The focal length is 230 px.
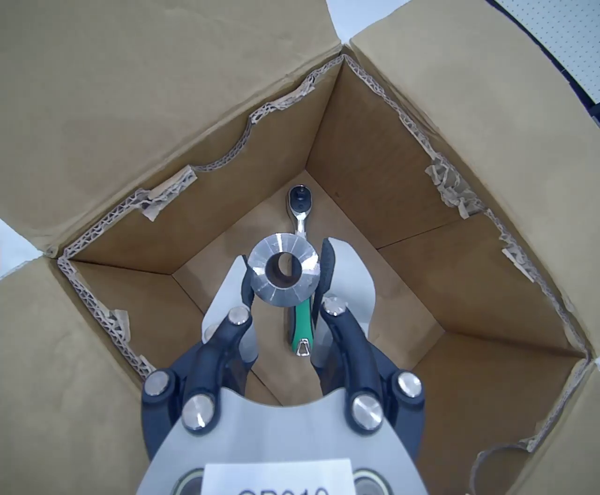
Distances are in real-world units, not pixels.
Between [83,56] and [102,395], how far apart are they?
19.1 cm

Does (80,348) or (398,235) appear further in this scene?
(398,235)

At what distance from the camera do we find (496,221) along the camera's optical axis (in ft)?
0.52

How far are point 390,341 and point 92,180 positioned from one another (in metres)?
0.34

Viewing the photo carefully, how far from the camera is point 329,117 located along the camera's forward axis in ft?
0.72

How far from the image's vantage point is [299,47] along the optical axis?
6.09 inches

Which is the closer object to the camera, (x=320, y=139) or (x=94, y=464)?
(x=94, y=464)

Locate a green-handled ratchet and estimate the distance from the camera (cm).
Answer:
(301,323), 26.1 cm

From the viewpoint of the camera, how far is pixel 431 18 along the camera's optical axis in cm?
16.9

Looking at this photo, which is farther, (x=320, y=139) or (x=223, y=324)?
(x=320, y=139)

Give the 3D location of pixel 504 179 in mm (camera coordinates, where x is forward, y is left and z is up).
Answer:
(154, -153, 50)

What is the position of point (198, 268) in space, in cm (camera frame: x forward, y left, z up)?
(27.7, 11.7, -2.7)

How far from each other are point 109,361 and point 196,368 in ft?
0.29

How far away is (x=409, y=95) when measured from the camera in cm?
16.0

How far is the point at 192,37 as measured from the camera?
134 millimetres

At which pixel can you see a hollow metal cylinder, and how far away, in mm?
(303, 285), 112 mm

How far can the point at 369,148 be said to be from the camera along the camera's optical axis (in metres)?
0.21

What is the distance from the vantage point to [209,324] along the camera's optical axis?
0.298ft

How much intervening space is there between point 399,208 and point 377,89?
0.363 ft
